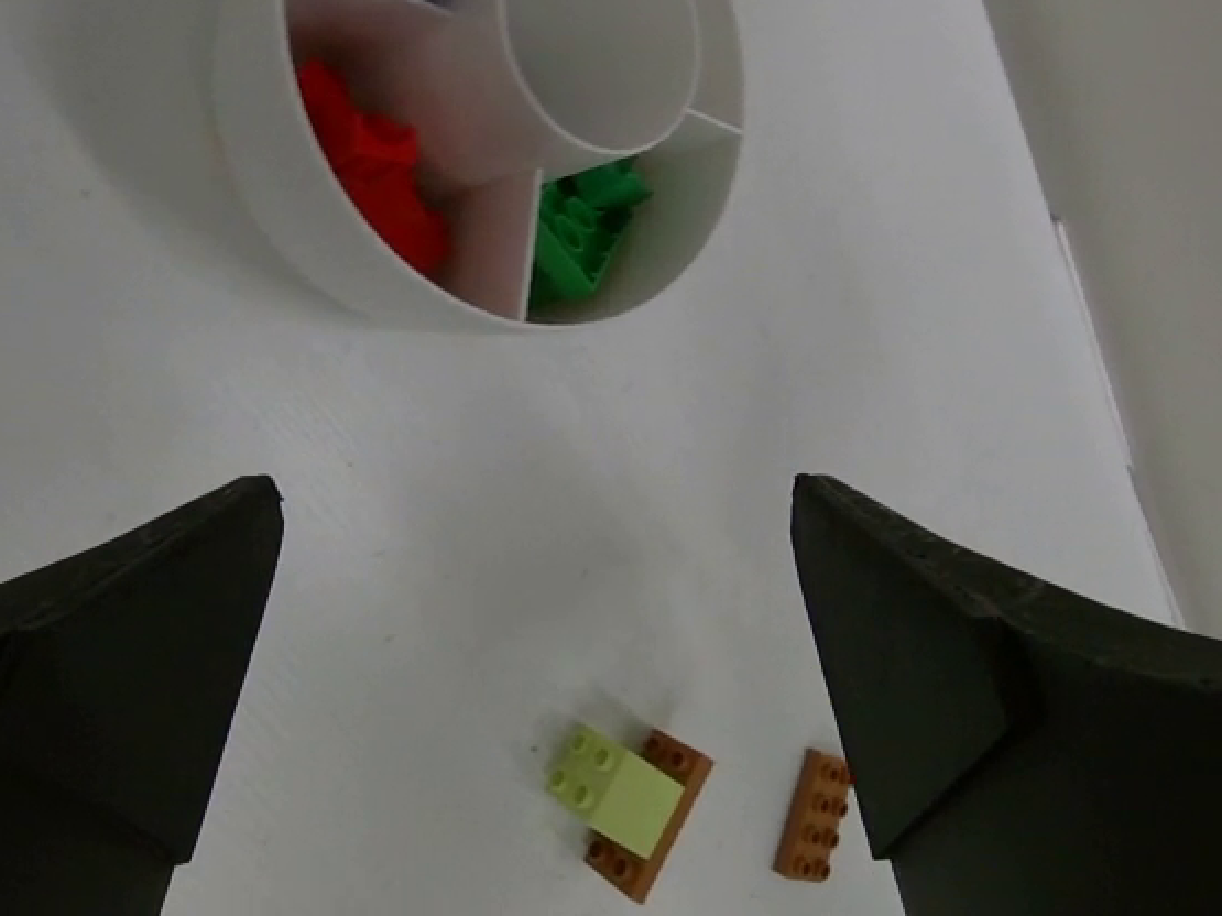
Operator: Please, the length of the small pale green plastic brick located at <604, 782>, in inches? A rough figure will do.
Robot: 2 inches
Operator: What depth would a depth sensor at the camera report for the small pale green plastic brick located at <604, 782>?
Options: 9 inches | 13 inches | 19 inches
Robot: 13 inches
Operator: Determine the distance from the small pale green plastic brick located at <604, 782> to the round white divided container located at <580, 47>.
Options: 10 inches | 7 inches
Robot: 10 inches
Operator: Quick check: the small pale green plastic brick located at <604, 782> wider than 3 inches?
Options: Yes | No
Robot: No
